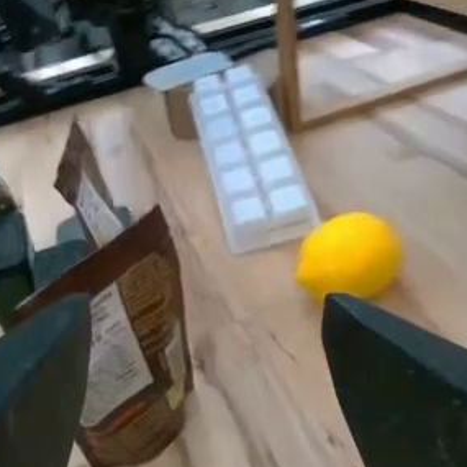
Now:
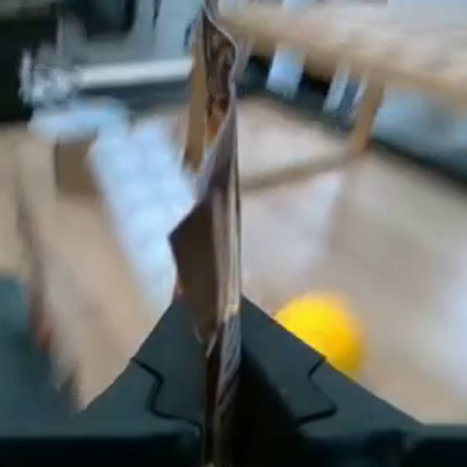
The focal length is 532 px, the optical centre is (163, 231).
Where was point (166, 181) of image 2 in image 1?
[247, 115]
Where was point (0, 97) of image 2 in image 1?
[137, 60]
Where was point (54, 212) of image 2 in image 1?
[168, 155]
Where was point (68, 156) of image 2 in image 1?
[178, 104]
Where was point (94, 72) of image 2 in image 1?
[228, 19]
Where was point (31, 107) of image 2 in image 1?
[163, 63]
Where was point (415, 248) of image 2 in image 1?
out of view
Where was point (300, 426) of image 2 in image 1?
on the gripper
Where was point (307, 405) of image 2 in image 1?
on the gripper
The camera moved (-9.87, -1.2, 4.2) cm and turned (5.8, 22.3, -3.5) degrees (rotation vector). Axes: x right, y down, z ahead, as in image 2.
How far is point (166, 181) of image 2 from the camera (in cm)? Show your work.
In image 1: (247, 115)
Lens distortion: small
With the camera's turn undone = (247, 115) rotated by (-5.8, -22.3, 3.5) degrees = (43, 169)
Parallax in x = 43 − 166 = -123 px
Pixels from centre = 43 − 163 = -120 px
Depth = (focal length × move right − pixels from centre × move ahead) / parallax = (532 × (-9.87) − (-120) × 4.2) / (-123) = (-5250.84 − (-504)) / (-123) = -4746.84 / (-123) = 38.6 cm
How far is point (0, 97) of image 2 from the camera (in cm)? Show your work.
In image 1: (137, 60)
Lens distortion: small
With the camera's turn undone = (137, 60) rotated by (-5.8, -22.3, 3.5) degrees = (-72, 97)
Parallax in x = -72 − 0 = -72 px
Pixels from centre = -72 − 163 = -235 px
Depth = (focal length × move right − pixels from centre × move ahead) / parallax = (532 × (-9.87) − (-235) × 4.2) / (-72) = (-5250.84 − (-987)) / (-72) = -4263.84 / (-72) = 59.2 cm
